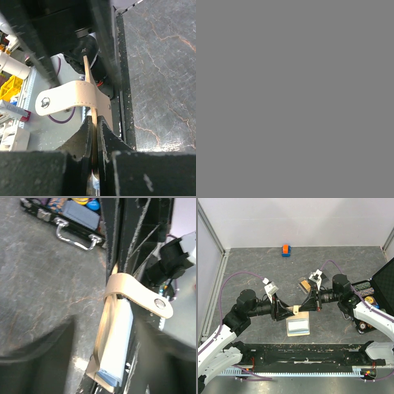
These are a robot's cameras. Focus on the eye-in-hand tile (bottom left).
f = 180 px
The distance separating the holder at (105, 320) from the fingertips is 2.7cm.
